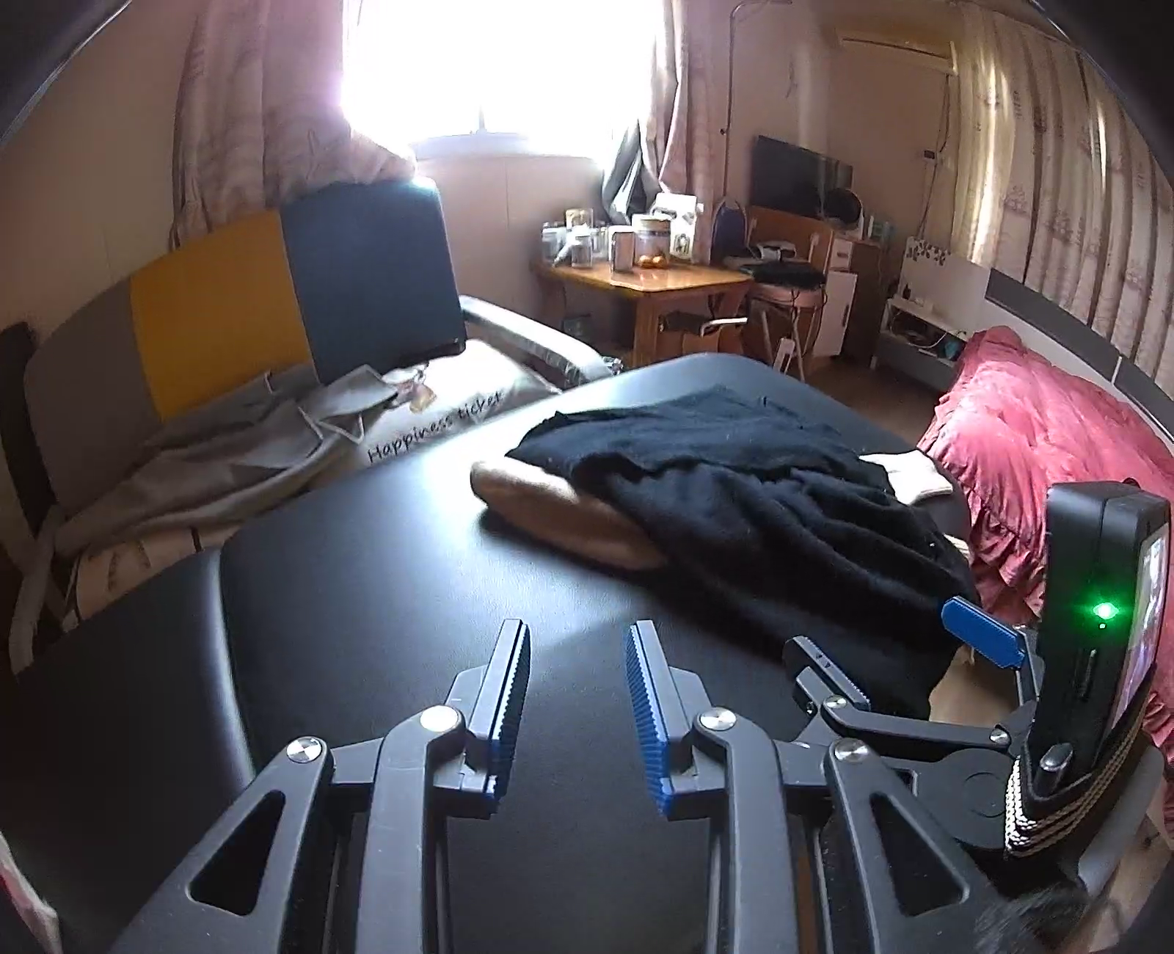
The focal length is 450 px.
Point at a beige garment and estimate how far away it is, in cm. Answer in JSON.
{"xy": [523, 494], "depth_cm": 42.8}
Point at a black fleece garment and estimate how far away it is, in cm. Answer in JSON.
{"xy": [756, 501], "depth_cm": 36.0}
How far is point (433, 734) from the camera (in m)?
0.071
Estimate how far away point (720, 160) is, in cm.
138.5
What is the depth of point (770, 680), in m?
0.315
